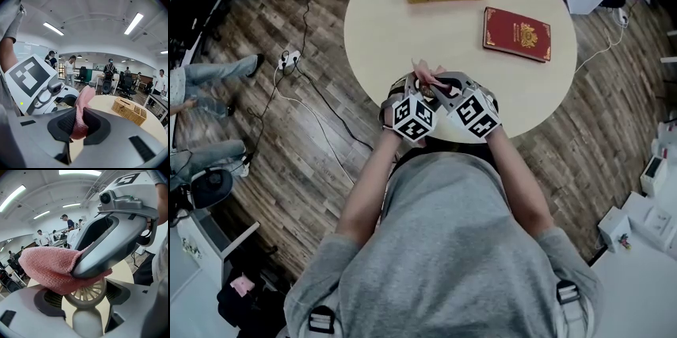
<question>Say the depth of the spot at <75, 81>. Tell me briefly.</question>
<answer>I'd say 3.81 m.</answer>
<question>What's the range from the camera to the pink cloth near <80, 113>? Tell me briefly.</question>
<answer>Around 0.10 m.</answer>
<question>Is the spot at <80, 58> out past 2 m from the camera?</question>
<answer>yes</answer>
<question>Give me the range from the camera to the spot at <56, 42>. Tell me briefly.</question>
<answer>Depth: 2.85 m.</answer>
<question>Work out how far the spot at <41, 52> is from the camera's viewpoint. Tell me briefly.</question>
<answer>2.06 m from the camera.</answer>
